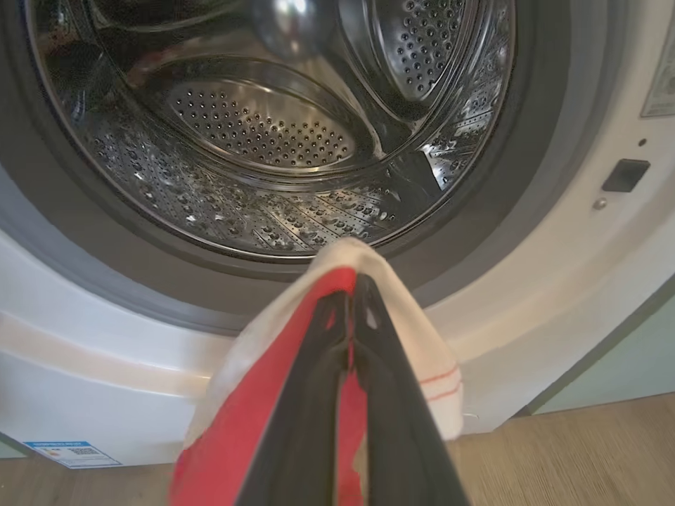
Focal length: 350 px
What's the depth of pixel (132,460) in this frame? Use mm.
Around 475 mm.
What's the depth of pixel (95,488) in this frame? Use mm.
Around 481 mm.
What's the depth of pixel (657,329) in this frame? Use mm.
Around 340 mm.
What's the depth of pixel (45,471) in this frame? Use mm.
Around 487 mm.
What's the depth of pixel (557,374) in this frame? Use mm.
Around 387 mm.
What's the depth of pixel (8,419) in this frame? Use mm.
Around 346 mm.
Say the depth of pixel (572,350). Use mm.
Around 339 mm.
